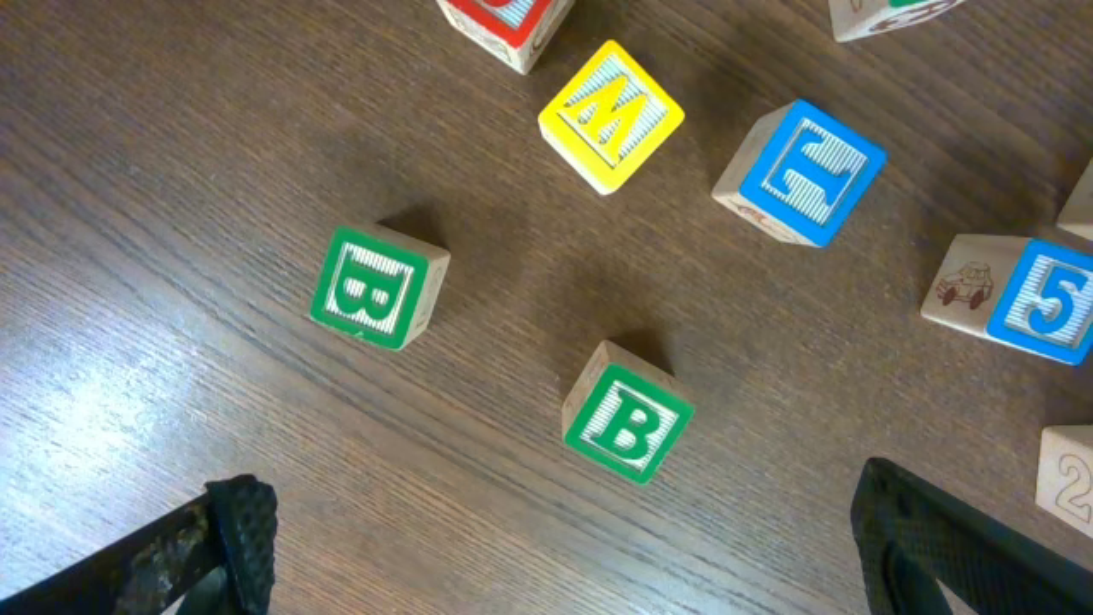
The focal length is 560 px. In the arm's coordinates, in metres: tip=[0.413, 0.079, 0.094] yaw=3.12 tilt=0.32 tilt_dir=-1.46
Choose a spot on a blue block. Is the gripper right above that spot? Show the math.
Blue block: pixel (1042, 322)
Spot straight below the gripper: (556, 364)
Offset right in the image ≈ 0.139 m
Offset up in the image ≈ 0.023 m
Image right, in the arm's axes = (cos(yaw), sin(yaw)) = (cos(3.12), sin(3.12)) = (-1.000, 0.022)
Image up, in the arm's axes = (-sin(yaw), cos(yaw)) = (-0.022, -1.000)
Move = offset right * image right + offset up * image up = 0.139 * (-1.000, 0.022) + 0.023 * (-0.022, -1.000) = (-0.140, -0.020) m
Goal = tip + move = (0.413, 0.079) + (-0.140, -0.020) = (0.273, 0.059) m
Distance to move = sqrt((-0.140)^2 + (-0.020)^2) = 0.141 m
Lined up (within 0.02 m)? 0.141 >= 0.02, so no
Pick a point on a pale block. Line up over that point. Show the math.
Pale block: pixel (1064, 479)
Spot straight below the gripper: (556, 364)
Offset right in the image ≈ 0.172 m
Offset up in the image ≈ -0.033 m
Image right, in the arm's axes = (cos(yaw), sin(yaw)) = (cos(3.12), sin(3.12)) = (-1.000, 0.022)
Image up, in the arm's axes = (-sin(yaw), cos(yaw)) = (-0.022, -1.000)
Move = offset right * image right + offset up * image up = 0.172 * (-1.000, 0.022) + (-0.033) * (-0.022, -1.000) = (-0.171, 0.037) m
Goal = tip + move = (0.413, 0.079) + (-0.171, 0.037) = (0.242, 0.116) m
Distance to move = sqrt((-0.171)^2 + 0.037^2) = 0.175 m
Lined up to begin with (within 0.02 m)? 0.175 >= 0.02, so no
